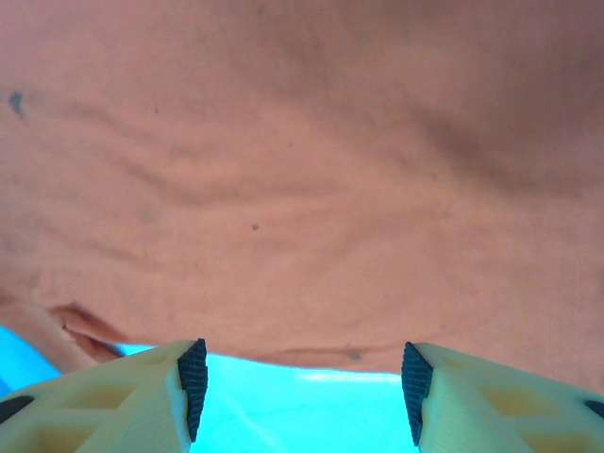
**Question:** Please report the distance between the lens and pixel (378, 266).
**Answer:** around 0.165 meters

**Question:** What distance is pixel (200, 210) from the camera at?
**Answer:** around 0.198 meters

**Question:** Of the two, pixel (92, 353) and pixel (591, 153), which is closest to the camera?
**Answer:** pixel (591, 153)

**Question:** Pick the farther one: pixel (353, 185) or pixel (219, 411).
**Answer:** pixel (219, 411)

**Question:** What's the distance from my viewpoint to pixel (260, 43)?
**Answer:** around 0.140 meters

